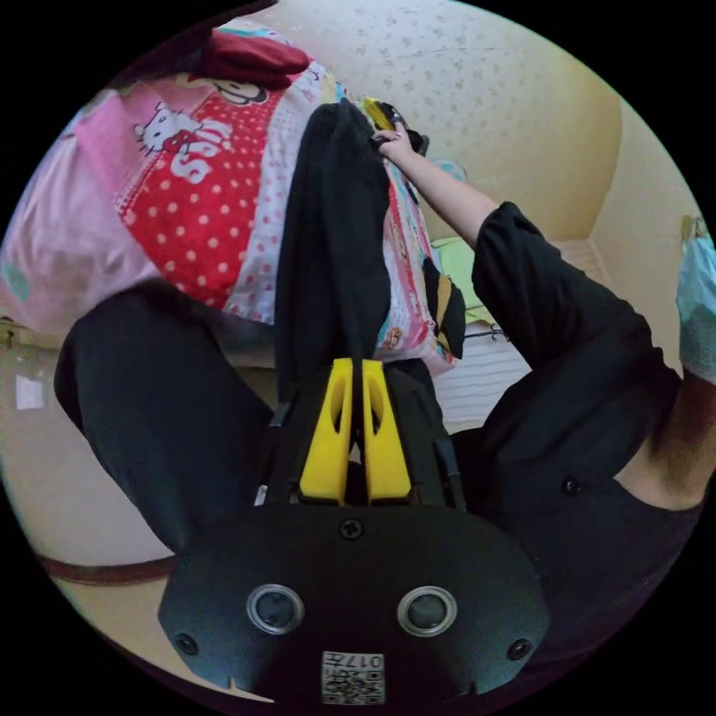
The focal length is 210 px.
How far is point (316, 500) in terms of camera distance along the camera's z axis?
5.9 cm

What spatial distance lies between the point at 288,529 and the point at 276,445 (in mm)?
34

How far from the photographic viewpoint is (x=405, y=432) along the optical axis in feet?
0.264

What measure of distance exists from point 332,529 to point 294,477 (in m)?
0.024

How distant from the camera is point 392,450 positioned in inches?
2.91

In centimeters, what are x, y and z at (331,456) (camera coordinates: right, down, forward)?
(-1.1, 3.3, 7.1)

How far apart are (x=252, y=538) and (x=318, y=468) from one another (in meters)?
0.032

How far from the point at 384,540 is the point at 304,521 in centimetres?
2.2

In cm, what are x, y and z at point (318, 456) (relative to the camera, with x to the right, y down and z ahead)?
(-1.5, 3.2, 7.1)

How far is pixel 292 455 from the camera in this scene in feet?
0.231

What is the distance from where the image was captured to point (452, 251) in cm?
172.7

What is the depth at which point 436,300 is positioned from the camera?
730 mm

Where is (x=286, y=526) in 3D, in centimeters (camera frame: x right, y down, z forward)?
(-2.0, 4.4, 4.5)

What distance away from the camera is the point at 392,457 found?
0.235 ft

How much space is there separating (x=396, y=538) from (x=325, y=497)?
0.086ft

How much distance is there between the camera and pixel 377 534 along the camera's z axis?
0.146 ft

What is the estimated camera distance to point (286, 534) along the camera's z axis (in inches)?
1.71

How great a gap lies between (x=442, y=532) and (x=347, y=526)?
26 mm
